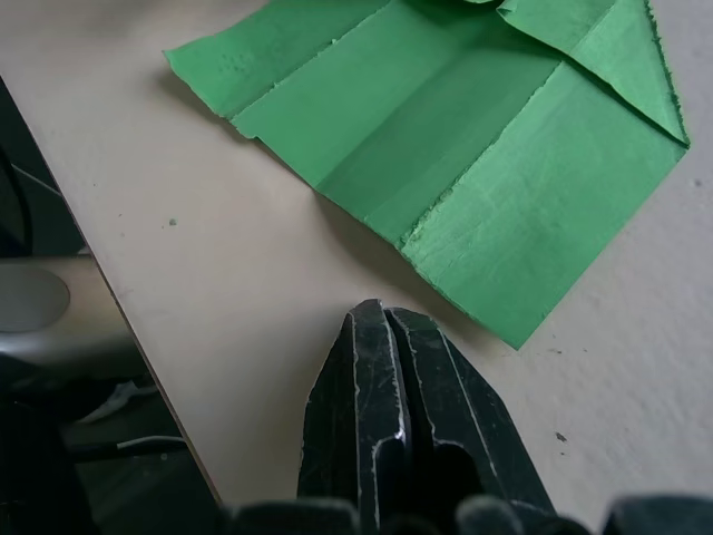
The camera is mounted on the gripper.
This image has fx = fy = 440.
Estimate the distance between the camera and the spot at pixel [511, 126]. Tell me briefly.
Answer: I'd estimate 11.5 cm.
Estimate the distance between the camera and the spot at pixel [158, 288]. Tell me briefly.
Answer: I'd estimate 11.9 cm.
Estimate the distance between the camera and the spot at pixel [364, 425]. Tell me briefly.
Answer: I'd estimate 5.8 cm.
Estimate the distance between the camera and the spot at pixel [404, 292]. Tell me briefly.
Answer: I'd estimate 10.8 cm.
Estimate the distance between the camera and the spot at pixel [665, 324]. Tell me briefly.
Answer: I'd estimate 10.0 cm.
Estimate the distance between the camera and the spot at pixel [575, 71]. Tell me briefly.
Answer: I'd estimate 12.2 cm.
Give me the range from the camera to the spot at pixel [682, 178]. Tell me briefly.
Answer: Maybe 11.4 cm.
